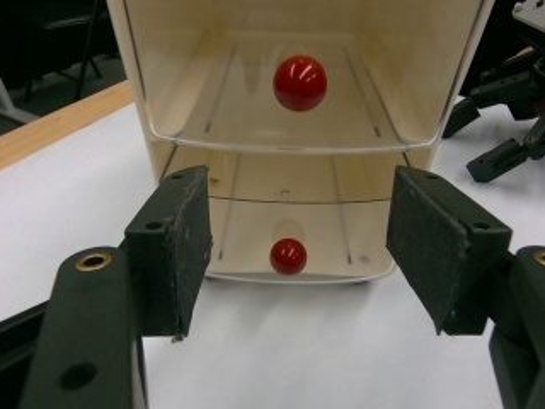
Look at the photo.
Could you tell me the width of the smaller-looking red knob? 1.6 cm
